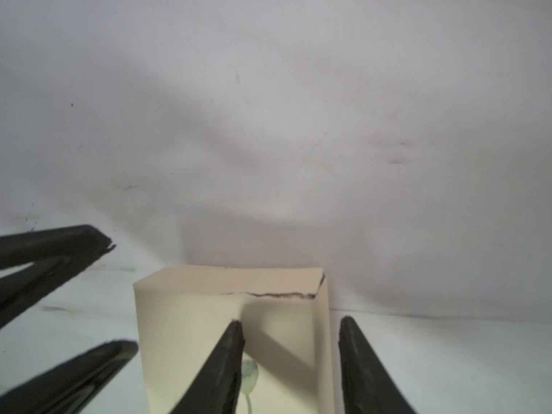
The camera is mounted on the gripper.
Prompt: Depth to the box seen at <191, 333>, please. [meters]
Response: about 0.105 m

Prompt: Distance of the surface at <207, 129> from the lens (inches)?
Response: about 5.4 in

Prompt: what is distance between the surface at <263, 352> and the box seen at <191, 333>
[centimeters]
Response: about 3.3 cm

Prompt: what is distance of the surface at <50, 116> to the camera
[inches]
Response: about 7.1 in

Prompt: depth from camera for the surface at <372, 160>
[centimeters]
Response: about 10.9 cm

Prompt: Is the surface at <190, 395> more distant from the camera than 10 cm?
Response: no

